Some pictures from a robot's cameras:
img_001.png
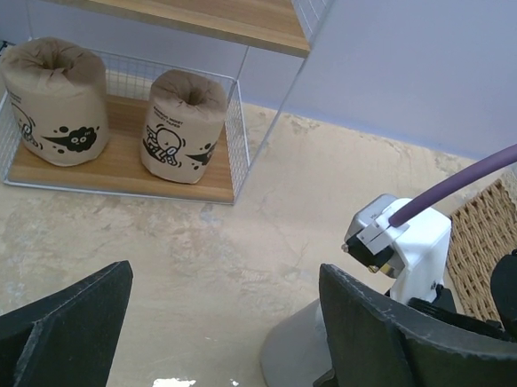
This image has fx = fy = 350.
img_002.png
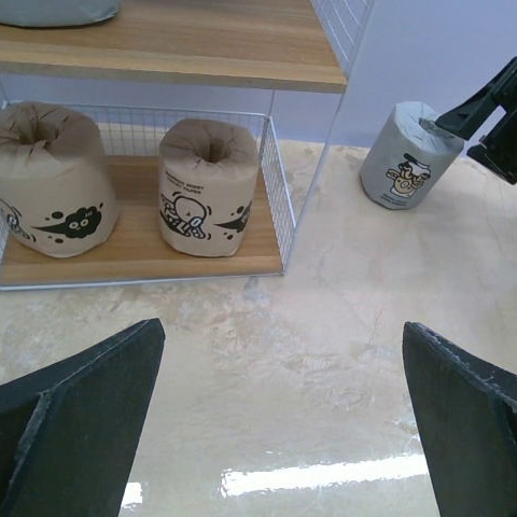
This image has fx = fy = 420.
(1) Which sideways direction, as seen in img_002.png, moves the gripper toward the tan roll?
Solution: left
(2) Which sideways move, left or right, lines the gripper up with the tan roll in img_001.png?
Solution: left
